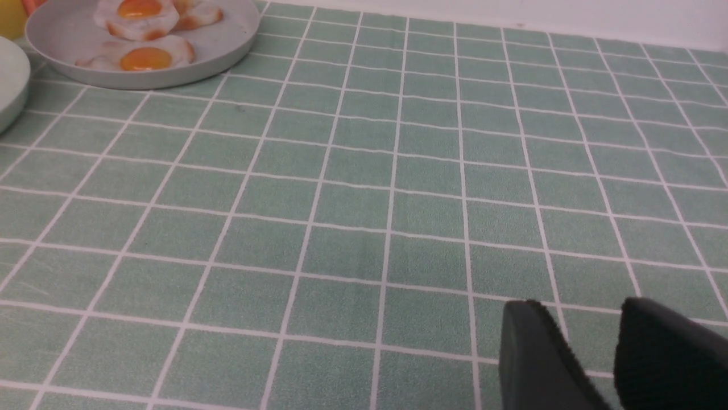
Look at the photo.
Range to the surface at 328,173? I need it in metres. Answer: 0.350 meters
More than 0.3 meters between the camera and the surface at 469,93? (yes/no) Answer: yes
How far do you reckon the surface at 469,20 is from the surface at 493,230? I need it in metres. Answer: 0.313 meters
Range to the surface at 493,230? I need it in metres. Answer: 0.324 meters
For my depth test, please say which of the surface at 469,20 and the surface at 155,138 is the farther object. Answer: the surface at 469,20
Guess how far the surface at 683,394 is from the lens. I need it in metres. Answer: 0.085 meters
